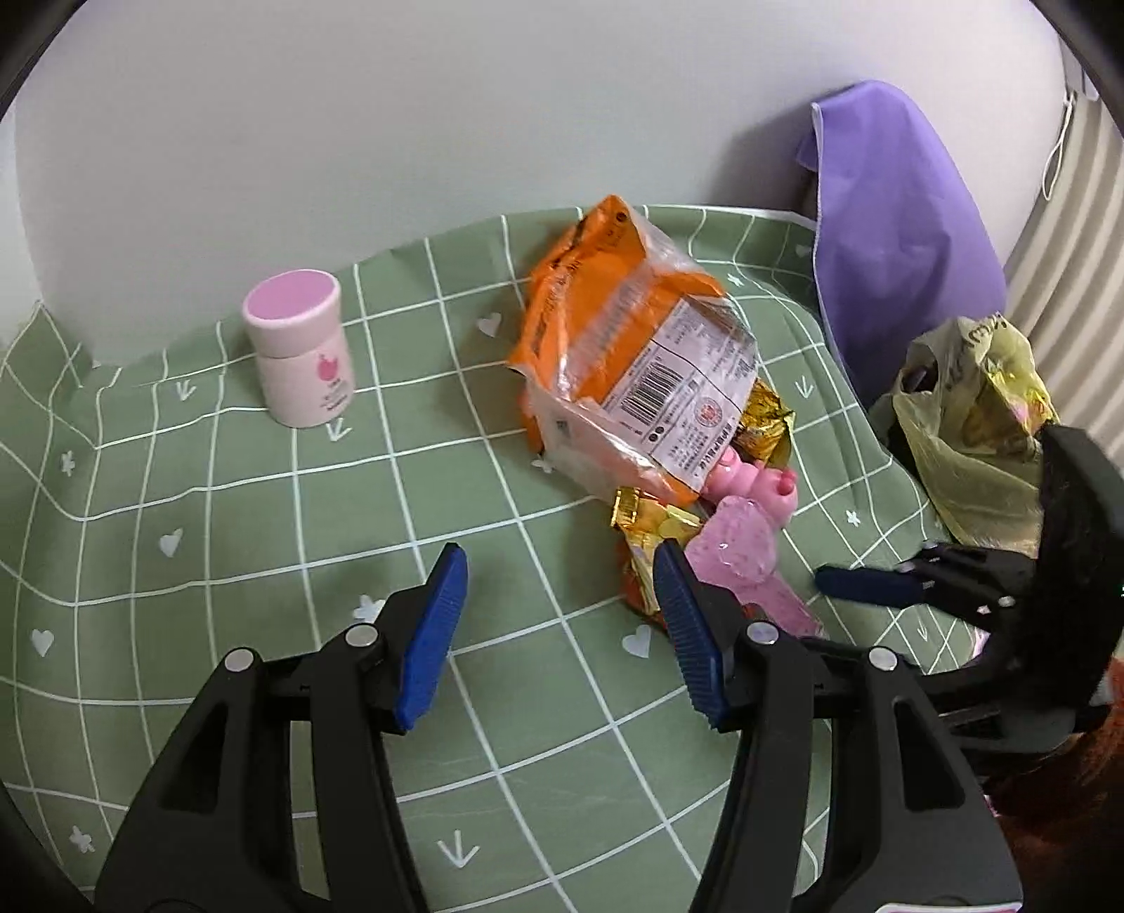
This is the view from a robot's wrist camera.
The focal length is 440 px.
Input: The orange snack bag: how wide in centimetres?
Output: 12.4
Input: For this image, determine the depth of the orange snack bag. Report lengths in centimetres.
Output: 21.2
